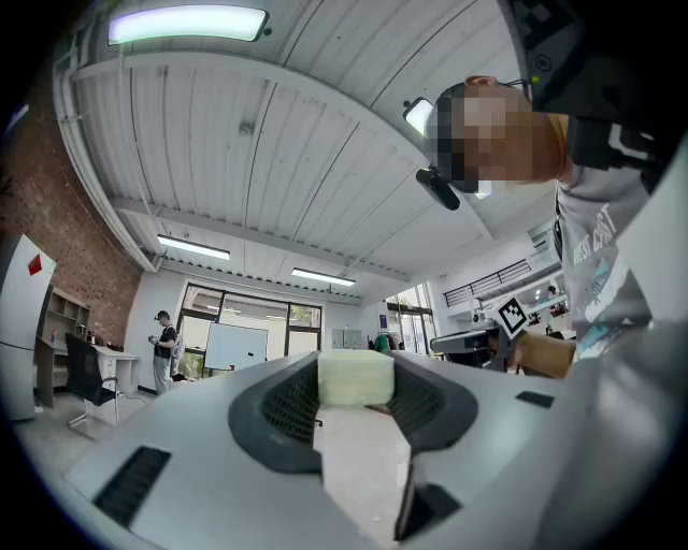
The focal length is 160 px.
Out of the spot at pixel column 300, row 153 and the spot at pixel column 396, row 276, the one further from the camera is the spot at pixel column 396, row 276.
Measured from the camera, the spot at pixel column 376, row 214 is 204cm away.
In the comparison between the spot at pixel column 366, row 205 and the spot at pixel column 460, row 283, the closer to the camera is the spot at pixel column 366, row 205.
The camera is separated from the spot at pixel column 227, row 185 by 146cm.
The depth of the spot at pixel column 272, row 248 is 224cm.
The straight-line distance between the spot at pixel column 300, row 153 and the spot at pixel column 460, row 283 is 902cm.
